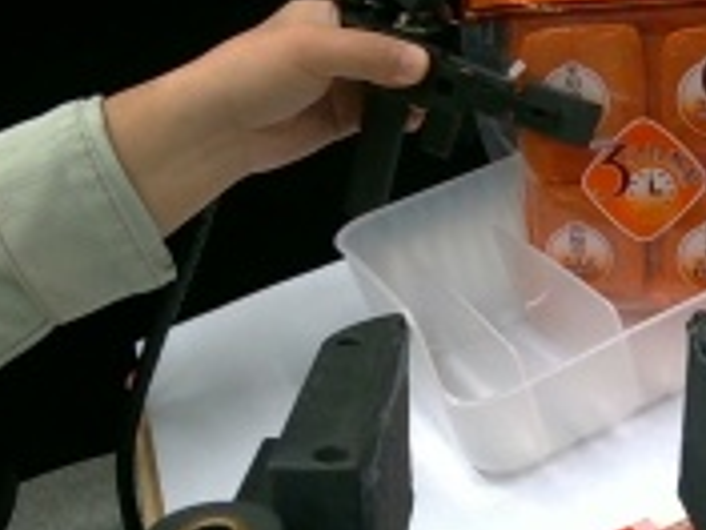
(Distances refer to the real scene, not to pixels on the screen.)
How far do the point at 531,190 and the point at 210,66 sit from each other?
17.3 centimetres

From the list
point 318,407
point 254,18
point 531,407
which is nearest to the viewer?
point 318,407

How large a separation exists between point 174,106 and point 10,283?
11.3cm

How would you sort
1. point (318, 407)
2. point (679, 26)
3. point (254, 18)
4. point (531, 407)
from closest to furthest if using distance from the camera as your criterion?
1. point (318, 407)
2. point (531, 407)
3. point (679, 26)
4. point (254, 18)

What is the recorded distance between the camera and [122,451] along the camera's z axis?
0.521 metres

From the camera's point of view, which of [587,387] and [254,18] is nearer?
[587,387]

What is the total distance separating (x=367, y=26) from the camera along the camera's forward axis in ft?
1.448

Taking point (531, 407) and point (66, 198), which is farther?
point (66, 198)

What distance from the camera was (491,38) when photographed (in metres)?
0.464

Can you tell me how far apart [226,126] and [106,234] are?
0.255 ft

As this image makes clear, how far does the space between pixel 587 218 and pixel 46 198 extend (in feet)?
0.861

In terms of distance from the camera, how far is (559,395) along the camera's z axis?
0.371 meters

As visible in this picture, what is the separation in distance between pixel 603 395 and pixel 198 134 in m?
0.231

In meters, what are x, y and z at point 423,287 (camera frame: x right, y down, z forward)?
(0.040, 0.012, 0.483)

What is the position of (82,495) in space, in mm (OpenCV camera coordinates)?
(-477, 415, 1615)

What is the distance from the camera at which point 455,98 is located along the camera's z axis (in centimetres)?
42.4

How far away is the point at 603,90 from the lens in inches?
17.07

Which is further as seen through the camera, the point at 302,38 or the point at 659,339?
the point at 302,38

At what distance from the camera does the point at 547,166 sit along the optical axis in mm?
453

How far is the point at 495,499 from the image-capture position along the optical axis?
0.377 metres

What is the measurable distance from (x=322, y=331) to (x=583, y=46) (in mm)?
240

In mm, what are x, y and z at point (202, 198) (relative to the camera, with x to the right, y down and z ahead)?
(-74, -33, 461)

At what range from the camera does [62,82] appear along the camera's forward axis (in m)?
1.224
